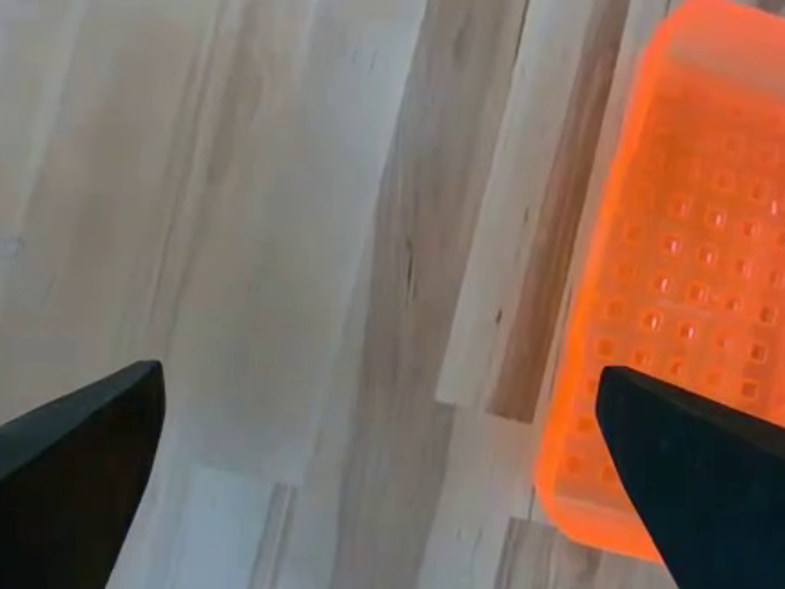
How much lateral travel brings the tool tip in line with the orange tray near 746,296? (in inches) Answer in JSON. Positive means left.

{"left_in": -7}

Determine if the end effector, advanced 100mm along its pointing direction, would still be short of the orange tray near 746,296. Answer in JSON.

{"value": true}

